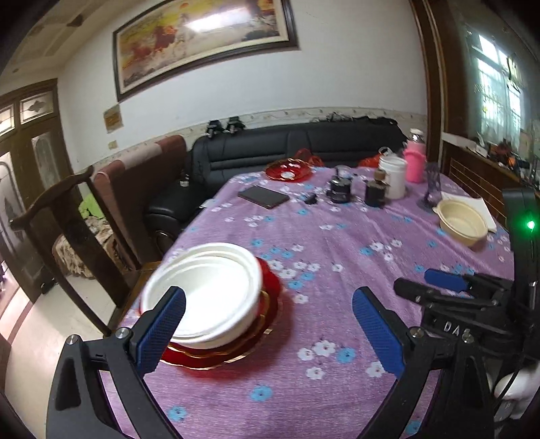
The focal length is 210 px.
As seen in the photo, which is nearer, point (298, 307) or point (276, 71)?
point (298, 307)

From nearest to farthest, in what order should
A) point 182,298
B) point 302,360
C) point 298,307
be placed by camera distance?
1. point 182,298
2. point 302,360
3. point 298,307

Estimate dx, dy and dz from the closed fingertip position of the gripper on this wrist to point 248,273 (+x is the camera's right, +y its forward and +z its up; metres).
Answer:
(-0.024, 0.107, -0.018)

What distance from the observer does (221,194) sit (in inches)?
25.63

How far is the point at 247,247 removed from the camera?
0.405m

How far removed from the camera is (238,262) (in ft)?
0.857

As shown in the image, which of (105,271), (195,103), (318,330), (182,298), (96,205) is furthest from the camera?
(96,205)

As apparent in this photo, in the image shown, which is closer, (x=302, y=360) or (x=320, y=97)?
(x=302, y=360)

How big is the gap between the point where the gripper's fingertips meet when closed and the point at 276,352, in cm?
14.8

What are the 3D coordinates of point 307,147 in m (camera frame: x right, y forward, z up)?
(0.283, 1.451, 0.599)

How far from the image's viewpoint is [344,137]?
1.401 meters

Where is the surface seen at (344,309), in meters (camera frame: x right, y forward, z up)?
(0.104, 0.262, -0.114)

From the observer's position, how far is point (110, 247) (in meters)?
1.177

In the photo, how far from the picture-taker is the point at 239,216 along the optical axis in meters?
0.515

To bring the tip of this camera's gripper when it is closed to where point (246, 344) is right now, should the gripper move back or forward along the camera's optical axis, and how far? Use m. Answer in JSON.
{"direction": "forward", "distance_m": 0.071}

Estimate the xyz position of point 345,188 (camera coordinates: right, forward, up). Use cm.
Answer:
(19.2, 49.7, 10.1)

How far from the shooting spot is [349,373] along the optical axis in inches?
7.11

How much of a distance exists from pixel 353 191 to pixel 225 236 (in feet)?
1.266

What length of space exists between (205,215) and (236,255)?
0.298 meters

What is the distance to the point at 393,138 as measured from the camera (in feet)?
4.377

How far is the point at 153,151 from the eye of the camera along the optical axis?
130.7 cm

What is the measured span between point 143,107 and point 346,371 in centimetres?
240.4

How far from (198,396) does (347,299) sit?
23.8 centimetres

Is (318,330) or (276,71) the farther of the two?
(276,71)

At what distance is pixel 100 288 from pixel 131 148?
5.001 ft

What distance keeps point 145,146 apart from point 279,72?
123.7 centimetres

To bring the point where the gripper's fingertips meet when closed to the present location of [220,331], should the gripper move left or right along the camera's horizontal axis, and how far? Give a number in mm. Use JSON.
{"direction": "left", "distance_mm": 45}
